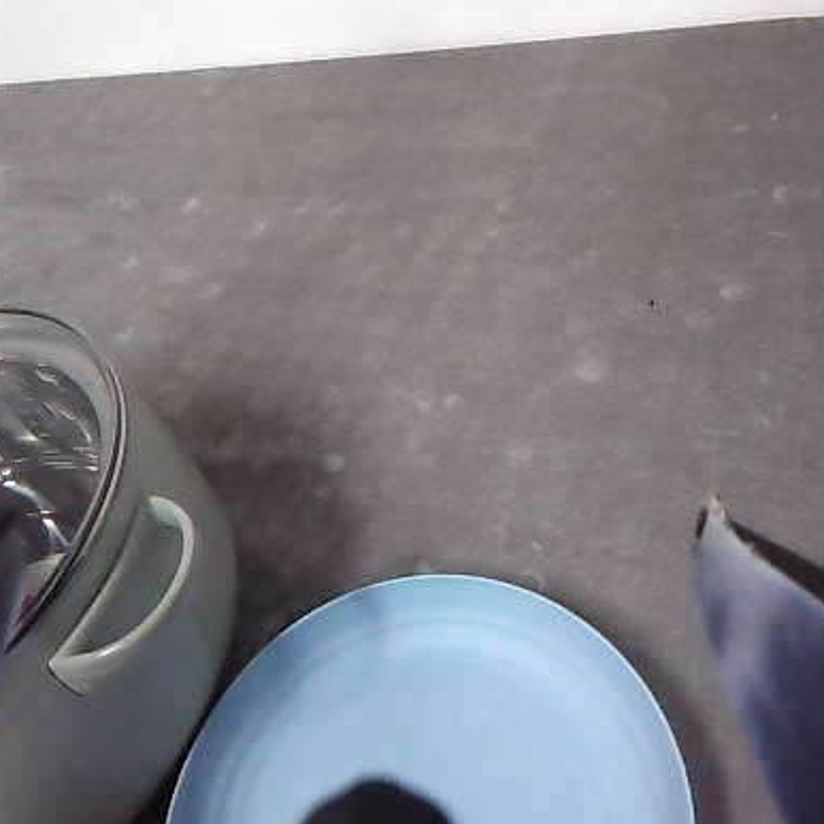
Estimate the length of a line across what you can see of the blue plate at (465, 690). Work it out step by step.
True size ≈ 18.5 cm
Edge pixels: (209, 718), (663, 718)
Size in the image = 663 - 209 = 454 px
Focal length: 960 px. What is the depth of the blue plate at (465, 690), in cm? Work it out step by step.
Distance = focal length × true size / size in the image = 960 × 18.5 / 454 = 39.1 cm
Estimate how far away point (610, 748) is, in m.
0.371
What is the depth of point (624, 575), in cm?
42.5
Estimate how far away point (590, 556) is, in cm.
43.6
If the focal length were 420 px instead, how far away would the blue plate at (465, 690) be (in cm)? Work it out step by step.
Distance = focal length × true size / size in the image = 420 × 18.5 / 454 = 17.1 cm
